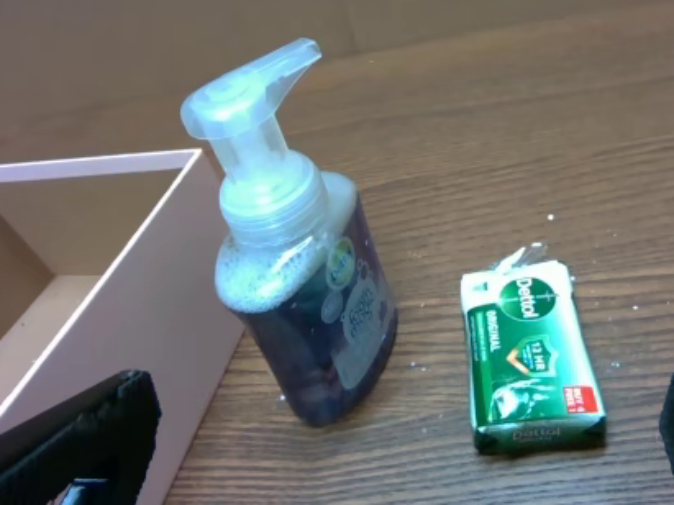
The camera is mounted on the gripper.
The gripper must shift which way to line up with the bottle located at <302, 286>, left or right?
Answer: left
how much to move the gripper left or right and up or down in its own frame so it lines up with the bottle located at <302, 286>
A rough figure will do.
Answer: 4 cm left / 5 cm down
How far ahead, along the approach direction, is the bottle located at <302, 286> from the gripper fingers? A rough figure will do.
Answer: 11 cm
